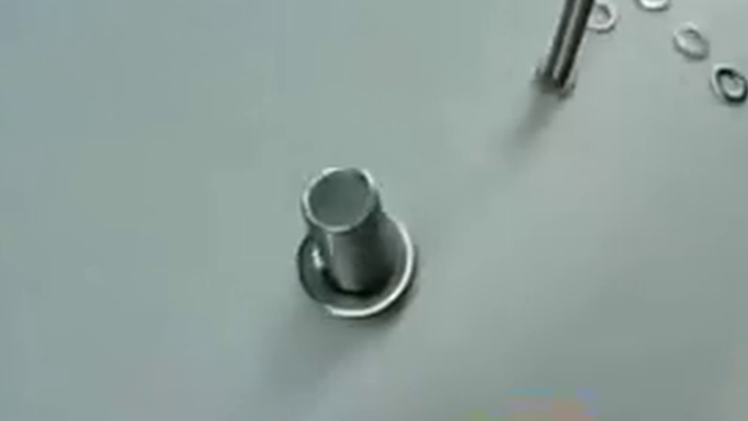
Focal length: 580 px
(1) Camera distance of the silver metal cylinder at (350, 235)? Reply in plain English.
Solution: It's 13.5 centimetres away.
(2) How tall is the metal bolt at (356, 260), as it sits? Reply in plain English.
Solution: Its top is 6.9 centimetres up.
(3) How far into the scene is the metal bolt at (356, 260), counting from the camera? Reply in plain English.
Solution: About 15.2 centimetres.
